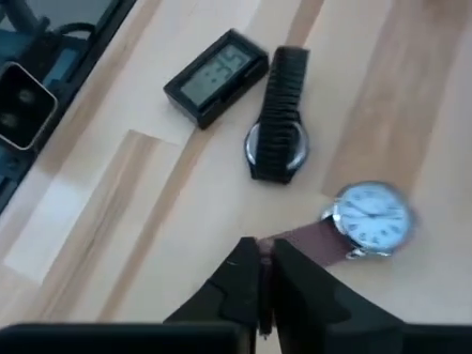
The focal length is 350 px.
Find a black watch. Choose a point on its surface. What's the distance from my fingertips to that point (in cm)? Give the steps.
Where the fingertips would meet: pixel (265, 253), depth ≈ 10.9 cm
Black watch: pixel (277, 148), depth ≈ 18.7 cm
Ahead = object depth − fingertip depth = 18.7 − 10.9 = 7.8 cm
Right of the fingertips ≈ 1.4 cm
Down from the fingertips ≈ -4.4 cm
Total distance = √(ahead² + right² + down²) = √(7.8² + 1.4² + (-4.4)²) = 9.1 cm
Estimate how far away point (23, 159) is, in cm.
23.4
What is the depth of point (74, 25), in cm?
25.6
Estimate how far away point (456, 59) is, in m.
0.207
